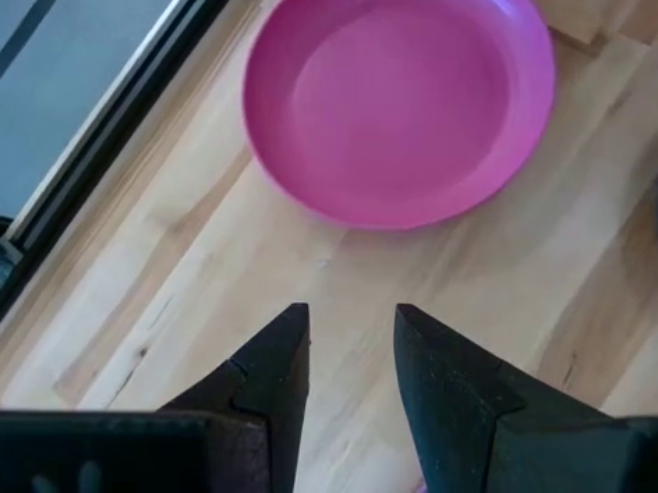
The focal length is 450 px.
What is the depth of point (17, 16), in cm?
157.6
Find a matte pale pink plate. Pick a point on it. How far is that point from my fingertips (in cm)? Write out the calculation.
Where the fingertips would meet: at (358, 325), depth ≈ 11.0 cm
Matte pale pink plate: at (402, 77), depth ≈ 30.6 cm
Forward = object depth - fingertip depth = 30.6 - 11.0 = 19.6 cm
Right of the fingertips ≈ 4.8 cm
Down from the fingertips ≈ -13.4 cm
Total distance = √(forward² + right² + down²) = √(19.6² + 4.8² + (-13.4)²) = 24.2 cm
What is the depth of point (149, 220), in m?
0.333
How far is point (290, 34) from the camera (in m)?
0.315
